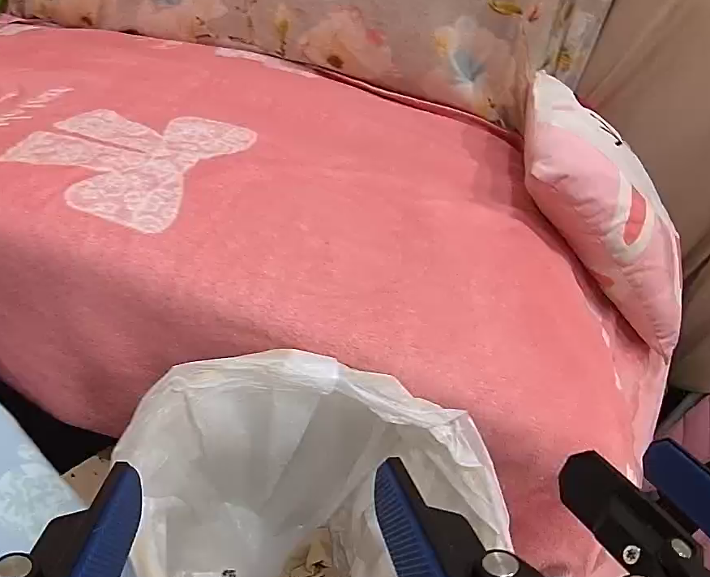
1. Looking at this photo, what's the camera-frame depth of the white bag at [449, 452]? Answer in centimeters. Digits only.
34.7
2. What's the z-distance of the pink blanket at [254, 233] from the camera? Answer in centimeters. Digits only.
43.6
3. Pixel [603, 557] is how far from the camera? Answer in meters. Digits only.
0.419
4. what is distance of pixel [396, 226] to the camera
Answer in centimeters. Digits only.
52.6
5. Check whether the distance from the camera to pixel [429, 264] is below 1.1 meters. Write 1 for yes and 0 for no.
1
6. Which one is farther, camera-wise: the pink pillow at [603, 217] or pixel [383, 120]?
pixel [383, 120]
